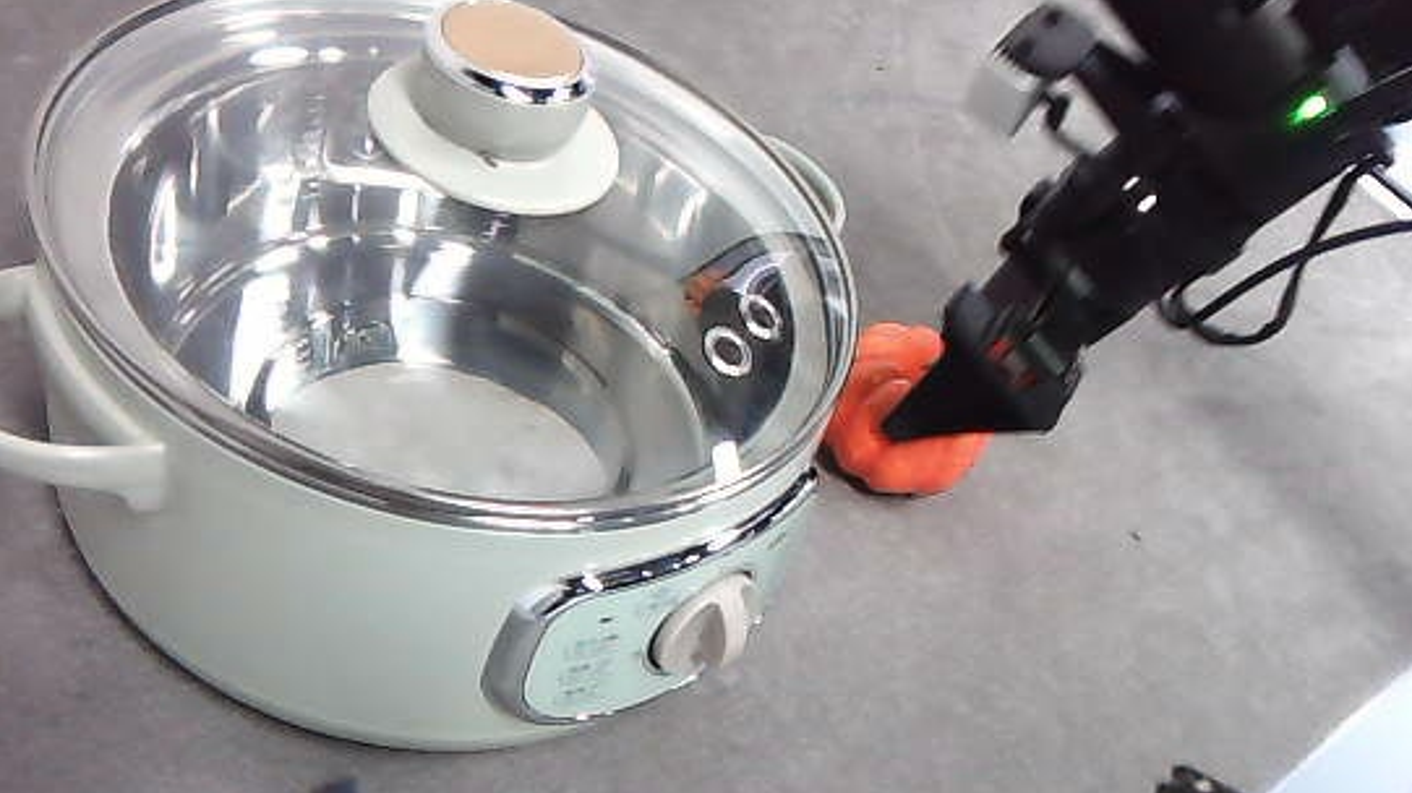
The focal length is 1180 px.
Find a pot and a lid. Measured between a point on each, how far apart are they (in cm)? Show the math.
Pot: at (439, 324), depth: about 48.3 cm
Lid: at (554, 356), depth: about 49.1 cm
Difference in the image plane: about 4.7 cm
Depth difference = 49.1 - 48.3 = 0.8 cm
Straight-line distance = sqrt(difference in the image plane^2 + depth difference^2) = sqrt(4.7^2 + 0.8^2) = 4.8 cm
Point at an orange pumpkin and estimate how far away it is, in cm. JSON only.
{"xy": [896, 350], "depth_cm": 53.1}
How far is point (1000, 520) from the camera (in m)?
0.567
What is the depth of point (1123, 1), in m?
0.385
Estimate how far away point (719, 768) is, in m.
0.435
